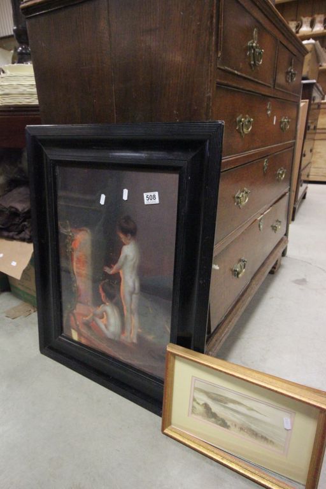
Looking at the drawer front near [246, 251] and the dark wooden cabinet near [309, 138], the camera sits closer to the drawer front.
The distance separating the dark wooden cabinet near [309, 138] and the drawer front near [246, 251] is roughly 6 feet.
